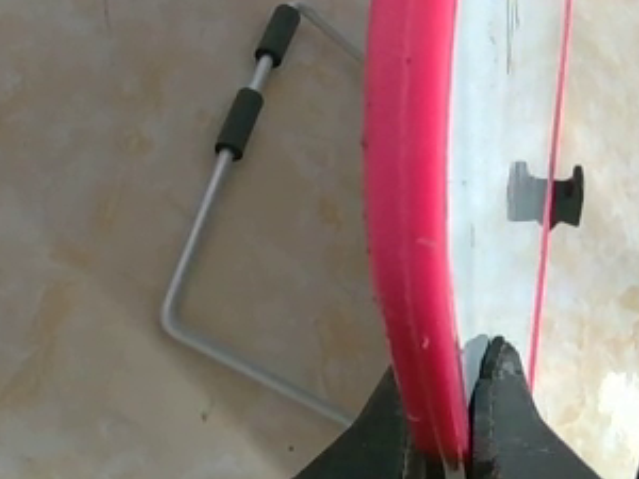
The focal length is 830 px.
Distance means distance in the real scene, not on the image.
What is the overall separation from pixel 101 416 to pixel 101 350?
0.02m

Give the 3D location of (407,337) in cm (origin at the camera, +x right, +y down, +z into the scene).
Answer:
(0.9, 1.0, 8.3)

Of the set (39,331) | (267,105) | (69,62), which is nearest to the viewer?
(39,331)

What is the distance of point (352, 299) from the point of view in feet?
1.00

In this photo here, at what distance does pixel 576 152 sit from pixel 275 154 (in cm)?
21.4

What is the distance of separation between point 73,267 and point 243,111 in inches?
3.28

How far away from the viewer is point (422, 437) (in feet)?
0.31

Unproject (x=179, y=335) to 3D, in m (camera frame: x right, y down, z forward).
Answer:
(-0.040, 0.029, 0.255)

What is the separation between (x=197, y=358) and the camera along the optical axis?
258 millimetres

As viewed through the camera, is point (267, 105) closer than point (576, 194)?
Yes

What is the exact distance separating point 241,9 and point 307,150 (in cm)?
5.7

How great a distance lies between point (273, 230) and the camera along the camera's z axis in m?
0.29

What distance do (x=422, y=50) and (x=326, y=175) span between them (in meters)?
0.24

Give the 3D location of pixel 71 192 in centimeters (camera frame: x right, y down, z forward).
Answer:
(-7.0, -1.3, 25.0)

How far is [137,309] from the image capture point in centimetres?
25.1

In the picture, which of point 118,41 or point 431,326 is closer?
point 431,326

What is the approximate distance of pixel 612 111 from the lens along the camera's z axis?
0.49 m

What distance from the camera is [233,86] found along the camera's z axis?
0.991 ft

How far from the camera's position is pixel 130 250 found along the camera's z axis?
0.842 ft

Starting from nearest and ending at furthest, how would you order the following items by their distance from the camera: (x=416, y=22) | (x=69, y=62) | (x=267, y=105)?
(x=416, y=22), (x=69, y=62), (x=267, y=105)

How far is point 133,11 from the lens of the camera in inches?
11.20

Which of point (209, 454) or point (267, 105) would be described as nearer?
point (209, 454)

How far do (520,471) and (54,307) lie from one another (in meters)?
0.18
